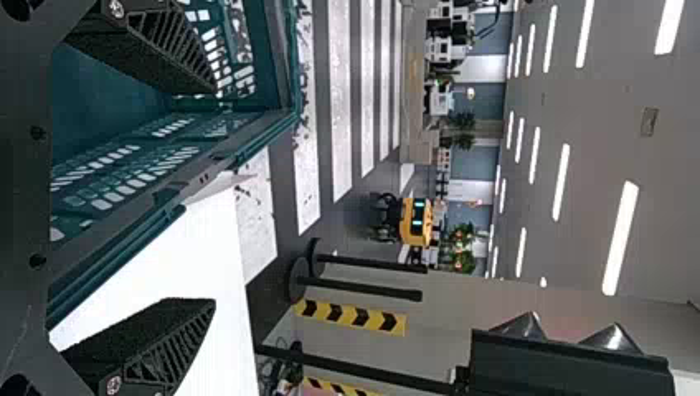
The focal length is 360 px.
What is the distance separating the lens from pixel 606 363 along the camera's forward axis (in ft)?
4.551

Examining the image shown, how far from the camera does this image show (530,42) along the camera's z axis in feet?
30.021

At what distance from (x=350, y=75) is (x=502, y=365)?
274.3 centimetres

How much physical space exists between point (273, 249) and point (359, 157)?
195.4cm

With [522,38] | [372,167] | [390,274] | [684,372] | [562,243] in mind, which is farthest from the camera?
[522,38]

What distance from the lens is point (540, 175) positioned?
7.124 meters

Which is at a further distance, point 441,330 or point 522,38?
point 522,38

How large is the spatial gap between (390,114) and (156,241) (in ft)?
16.784

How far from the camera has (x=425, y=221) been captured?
4841 millimetres

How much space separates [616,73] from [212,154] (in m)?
5.050

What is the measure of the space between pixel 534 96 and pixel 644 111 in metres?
5.419

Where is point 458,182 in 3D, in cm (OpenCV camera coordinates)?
(434.3, -56.8, 1441.9)

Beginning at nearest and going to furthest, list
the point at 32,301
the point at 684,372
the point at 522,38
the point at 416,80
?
the point at 32,301
the point at 684,372
the point at 416,80
the point at 522,38

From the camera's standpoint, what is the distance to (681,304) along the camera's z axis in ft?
8.314

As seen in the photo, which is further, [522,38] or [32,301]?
[522,38]

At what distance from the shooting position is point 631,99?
3602 mm

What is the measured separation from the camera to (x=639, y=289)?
3155 mm

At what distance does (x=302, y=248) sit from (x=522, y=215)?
7290 mm

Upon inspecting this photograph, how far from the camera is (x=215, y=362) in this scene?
50.8 centimetres

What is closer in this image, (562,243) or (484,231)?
(562,243)

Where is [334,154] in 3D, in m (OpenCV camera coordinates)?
(-0.139, -0.369, 3.137)

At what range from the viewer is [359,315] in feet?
7.952

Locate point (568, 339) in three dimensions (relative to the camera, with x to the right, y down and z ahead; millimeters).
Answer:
(1346, 881, 2187)
